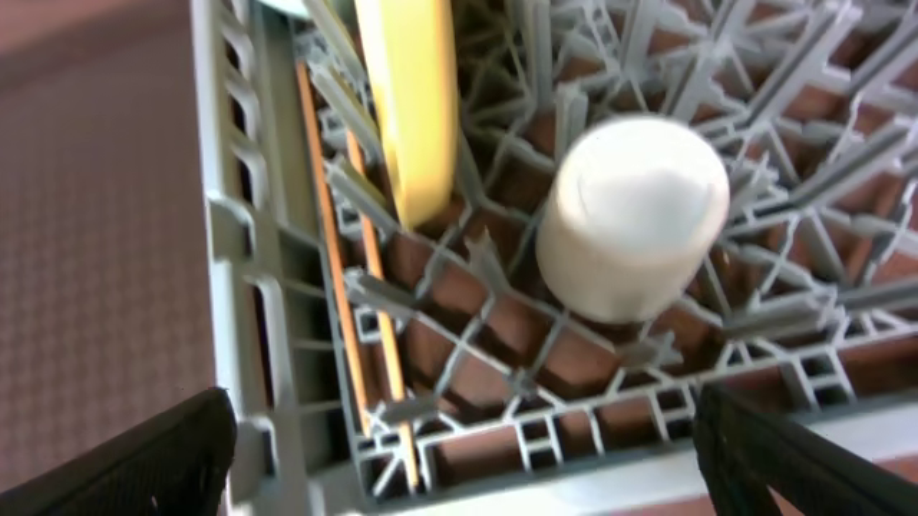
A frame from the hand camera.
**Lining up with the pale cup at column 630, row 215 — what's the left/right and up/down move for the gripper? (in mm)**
Adjust 59mm right and 18mm up.

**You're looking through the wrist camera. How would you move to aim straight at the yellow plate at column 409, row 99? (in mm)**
The move is 13mm left and 57mm up.

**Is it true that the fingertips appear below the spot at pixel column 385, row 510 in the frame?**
No.

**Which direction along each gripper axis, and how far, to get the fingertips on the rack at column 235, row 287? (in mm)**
Shift 97mm left, 26mm down and 108mm forward.

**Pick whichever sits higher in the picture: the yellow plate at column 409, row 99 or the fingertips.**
The yellow plate at column 409, row 99 is higher in the picture.

